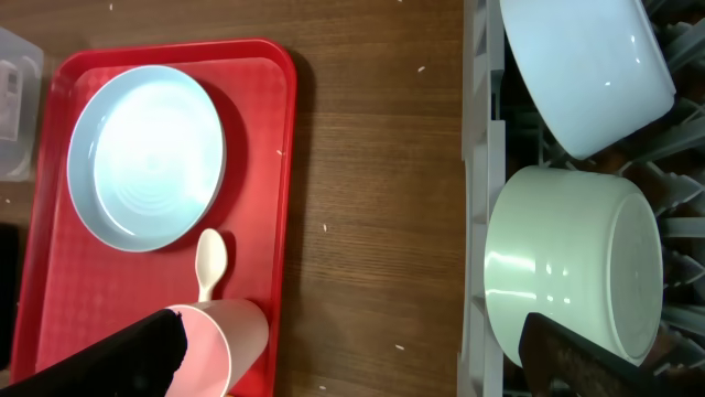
Moving the pink cup the least distance sideways to touch a side border, which border, right or left, would it touch? Answer: Left
Of the gripper's left or right sides in the wrist camera view, which one lacks the pink cup? Answer: Right
If an object sitting exactly at the photo's centre swapped places with the pale blue plate at (x=145, y=169), which way would that object move, right or left? Answer: Left
Turn this picture through a half turn: is the red serving tray at (x=96, y=287) then on the left or right of it? Answer: Right
